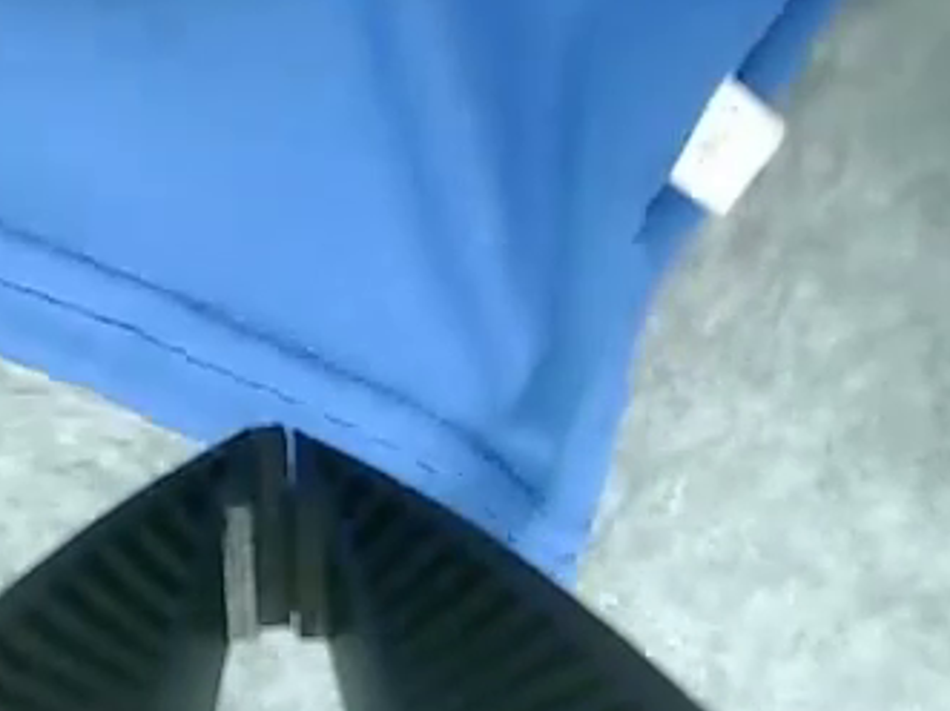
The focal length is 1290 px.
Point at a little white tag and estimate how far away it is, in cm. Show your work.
Position in the image: (736, 136)
Edge pixels: (688, 197), (761, 101)
Size in the image = sqrt((761 - 688)^2 + (197 - 101)^2) = 121 px
True size: about 1.6 cm
Depth = focal length * true size / size in the image = 1290 * 1.6 / 121 = 17.1 cm
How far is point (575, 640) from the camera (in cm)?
9.9
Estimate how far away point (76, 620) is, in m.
0.102
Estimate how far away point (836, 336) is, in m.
0.196
